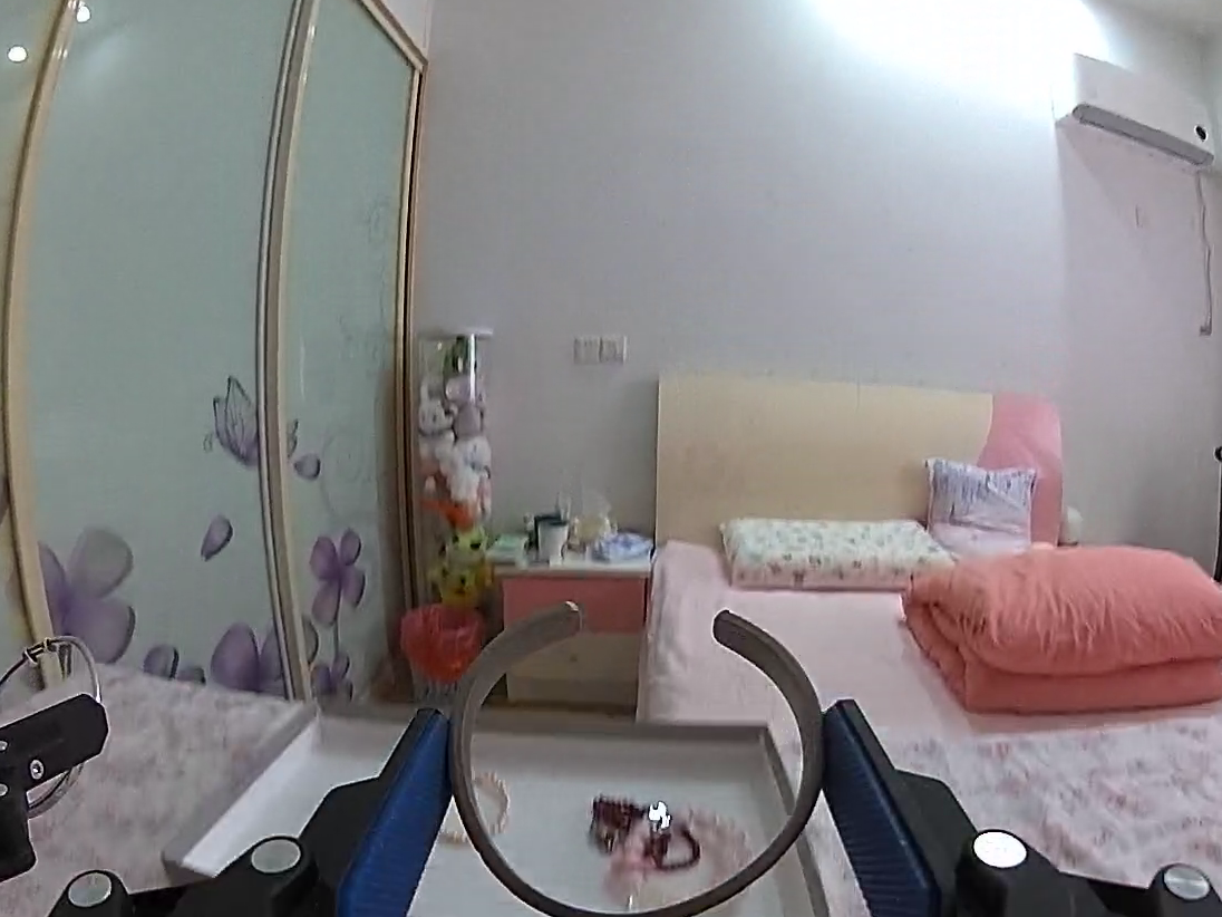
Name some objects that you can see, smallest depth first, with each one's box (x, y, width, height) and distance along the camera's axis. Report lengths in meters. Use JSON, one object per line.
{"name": "floral pillow", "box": [721, 519, 232, 72], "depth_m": 1.861}
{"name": "pink nightstand", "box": [495, 557, 156, 156], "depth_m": 2.047}
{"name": "floral pillow", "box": [927, 457, 111, 99], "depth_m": 2.050}

